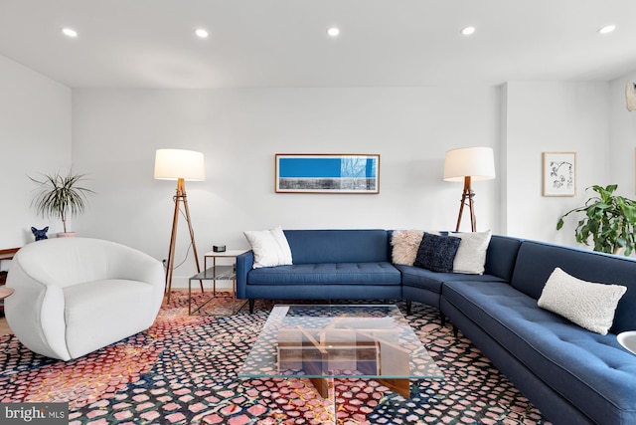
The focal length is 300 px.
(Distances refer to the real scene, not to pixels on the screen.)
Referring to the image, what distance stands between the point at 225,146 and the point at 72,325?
2552mm

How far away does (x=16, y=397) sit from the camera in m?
1.68

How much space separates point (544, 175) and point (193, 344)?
14.2 feet

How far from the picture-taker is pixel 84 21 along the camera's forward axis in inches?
99.6

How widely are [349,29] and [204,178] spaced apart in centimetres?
226

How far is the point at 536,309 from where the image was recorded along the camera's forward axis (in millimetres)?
1938

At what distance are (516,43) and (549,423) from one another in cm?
308

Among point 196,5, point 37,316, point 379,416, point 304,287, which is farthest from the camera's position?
point 304,287

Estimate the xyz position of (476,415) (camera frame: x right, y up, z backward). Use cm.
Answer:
(83, -106, -156)

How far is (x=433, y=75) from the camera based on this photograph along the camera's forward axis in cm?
354

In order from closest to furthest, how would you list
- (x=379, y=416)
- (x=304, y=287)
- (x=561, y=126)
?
(x=379, y=416) → (x=304, y=287) → (x=561, y=126)

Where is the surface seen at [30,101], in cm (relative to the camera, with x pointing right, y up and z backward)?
(-333, 129, -346)

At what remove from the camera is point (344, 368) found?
1.51 meters

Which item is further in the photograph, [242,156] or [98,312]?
[242,156]

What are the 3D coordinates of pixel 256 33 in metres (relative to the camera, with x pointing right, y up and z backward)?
(-0.55, 1.62, -2.70)

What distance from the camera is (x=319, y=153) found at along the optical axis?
12.8 ft

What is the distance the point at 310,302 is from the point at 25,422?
2.34 metres

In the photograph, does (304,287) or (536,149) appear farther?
(536,149)

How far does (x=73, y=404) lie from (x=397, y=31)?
11.5ft

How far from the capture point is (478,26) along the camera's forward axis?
8.49 feet

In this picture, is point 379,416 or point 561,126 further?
point 561,126

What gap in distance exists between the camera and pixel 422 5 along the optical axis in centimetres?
232

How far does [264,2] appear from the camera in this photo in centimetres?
230
